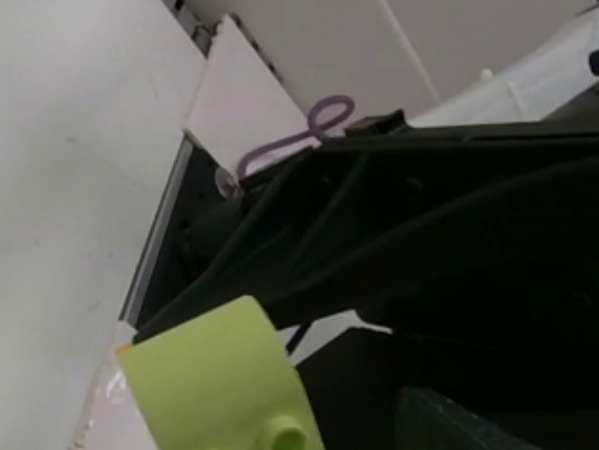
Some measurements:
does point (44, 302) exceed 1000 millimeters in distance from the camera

no

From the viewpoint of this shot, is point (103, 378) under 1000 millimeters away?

yes

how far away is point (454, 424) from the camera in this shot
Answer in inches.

The camera is 4.7 inches from point (454, 424).

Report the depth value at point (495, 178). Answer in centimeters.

The depth is 18.4 centimeters.

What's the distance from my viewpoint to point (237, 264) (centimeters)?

19.8 centimeters.

